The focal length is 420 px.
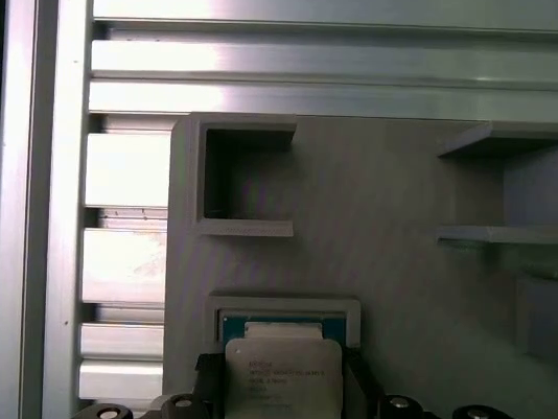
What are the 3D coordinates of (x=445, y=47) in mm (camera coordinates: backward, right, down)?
(-180, 71, -69)

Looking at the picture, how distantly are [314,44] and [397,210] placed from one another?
0.079 m

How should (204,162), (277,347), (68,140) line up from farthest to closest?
(68,140), (277,347), (204,162)

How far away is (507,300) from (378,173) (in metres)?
0.073

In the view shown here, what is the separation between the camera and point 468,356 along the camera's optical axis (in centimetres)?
17.0

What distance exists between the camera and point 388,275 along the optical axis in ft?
0.554

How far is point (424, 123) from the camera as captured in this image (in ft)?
0.565

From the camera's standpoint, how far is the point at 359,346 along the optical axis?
154 mm

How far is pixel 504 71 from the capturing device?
181mm

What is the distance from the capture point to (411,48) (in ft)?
0.588

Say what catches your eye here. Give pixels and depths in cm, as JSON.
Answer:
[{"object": "cpu", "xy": [280, 391], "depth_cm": 14.8}]

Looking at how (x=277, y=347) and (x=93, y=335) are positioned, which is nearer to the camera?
(x=277, y=347)

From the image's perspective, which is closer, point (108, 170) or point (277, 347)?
point (277, 347)

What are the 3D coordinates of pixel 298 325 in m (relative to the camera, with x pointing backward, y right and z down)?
(-0.154, 0.007, 0.043)

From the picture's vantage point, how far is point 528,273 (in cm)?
17.2

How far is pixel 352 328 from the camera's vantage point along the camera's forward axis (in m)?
0.154

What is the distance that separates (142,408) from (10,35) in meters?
0.167

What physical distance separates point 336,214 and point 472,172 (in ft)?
0.190
